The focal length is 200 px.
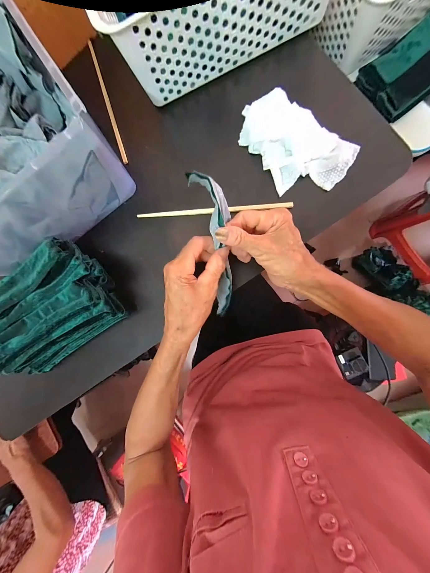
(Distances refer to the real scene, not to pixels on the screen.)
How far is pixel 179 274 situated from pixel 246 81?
333 millimetres

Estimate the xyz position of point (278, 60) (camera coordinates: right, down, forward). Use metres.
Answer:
(0.096, -0.339, 0.303)

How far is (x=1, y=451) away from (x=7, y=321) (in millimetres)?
563

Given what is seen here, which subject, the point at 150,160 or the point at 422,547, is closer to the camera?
the point at 422,547

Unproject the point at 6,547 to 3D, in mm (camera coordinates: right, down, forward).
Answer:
(-616, 771, 598)

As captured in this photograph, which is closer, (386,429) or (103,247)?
(386,429)

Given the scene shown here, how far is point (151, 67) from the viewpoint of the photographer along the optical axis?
262 millimetres

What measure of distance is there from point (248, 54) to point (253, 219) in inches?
10.30

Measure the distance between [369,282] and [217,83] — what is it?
0.94 m

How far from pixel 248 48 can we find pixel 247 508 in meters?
0.53

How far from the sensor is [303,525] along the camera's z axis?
15.2 centimetres

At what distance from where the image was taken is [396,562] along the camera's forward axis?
0.12 metres

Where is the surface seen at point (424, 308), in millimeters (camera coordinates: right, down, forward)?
(750, 80, 724)

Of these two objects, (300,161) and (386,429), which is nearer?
(386,429)

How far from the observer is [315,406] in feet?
0.87

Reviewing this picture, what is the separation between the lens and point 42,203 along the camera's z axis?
24.9 cm

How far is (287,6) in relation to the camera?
251 millimetres

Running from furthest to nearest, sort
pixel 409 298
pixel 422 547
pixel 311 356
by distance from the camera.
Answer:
pixel 409 298 > pixel 311 356 > pixel 422 547

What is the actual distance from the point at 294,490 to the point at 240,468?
0.05m

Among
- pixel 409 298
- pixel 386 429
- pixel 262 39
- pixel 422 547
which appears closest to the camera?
pixel 422 547

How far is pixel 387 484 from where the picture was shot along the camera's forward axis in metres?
0.17

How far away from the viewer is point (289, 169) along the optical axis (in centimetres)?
28.2

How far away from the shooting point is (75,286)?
0.905 ft
